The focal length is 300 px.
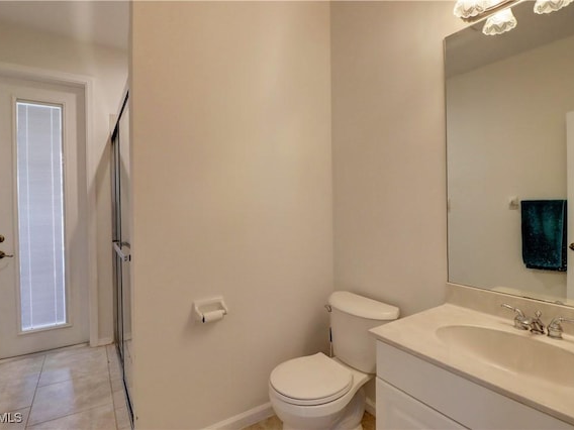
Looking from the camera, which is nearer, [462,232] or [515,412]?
[515,412]

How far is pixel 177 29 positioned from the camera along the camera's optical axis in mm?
1432

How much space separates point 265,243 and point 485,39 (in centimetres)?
141

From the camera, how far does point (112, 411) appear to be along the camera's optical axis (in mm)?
1758

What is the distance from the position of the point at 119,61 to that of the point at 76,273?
1.94 meters

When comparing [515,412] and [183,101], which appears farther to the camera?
[183,101]

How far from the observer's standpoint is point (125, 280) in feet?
5.73

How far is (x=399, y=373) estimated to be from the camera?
3.38 feet

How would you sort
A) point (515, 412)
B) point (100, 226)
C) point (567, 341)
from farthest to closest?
point (100, 226)
point (567, 341)
point (515, 412)

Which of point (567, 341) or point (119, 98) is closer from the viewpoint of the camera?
point (567, 341)

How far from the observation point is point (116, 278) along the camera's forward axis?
2393 millimetres

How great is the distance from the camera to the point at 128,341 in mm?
1664

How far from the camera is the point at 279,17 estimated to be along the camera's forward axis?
1.80m

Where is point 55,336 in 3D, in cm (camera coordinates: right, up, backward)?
(-200, -105, -247)

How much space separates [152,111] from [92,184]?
1.58 m

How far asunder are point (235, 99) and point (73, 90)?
6.11 feet

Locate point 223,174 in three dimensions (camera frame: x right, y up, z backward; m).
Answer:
(-0.35, 0.22, -1.59)

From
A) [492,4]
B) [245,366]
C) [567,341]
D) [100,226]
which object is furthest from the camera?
[100,226]

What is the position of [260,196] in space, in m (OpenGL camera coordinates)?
(-0.16, 0.11, -1.72)

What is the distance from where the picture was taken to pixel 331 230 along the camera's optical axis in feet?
6.63

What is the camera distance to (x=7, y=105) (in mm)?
2266

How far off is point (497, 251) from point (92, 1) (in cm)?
288

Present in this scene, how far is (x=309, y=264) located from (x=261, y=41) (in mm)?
1389
